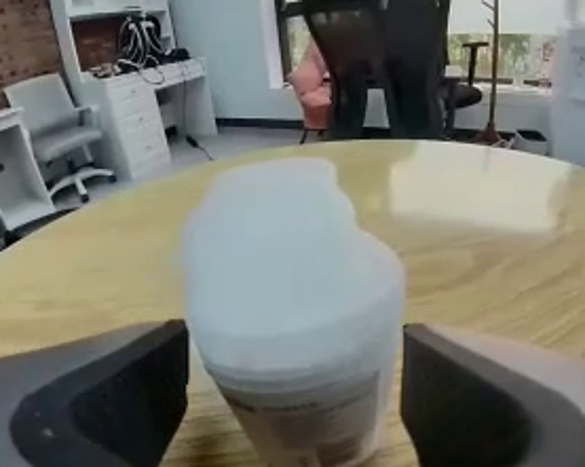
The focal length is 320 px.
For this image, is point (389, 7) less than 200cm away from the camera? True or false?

true

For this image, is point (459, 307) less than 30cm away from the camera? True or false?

true

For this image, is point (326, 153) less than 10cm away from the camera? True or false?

false

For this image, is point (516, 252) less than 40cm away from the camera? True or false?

true

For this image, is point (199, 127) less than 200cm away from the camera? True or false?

false

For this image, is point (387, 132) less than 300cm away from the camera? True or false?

true

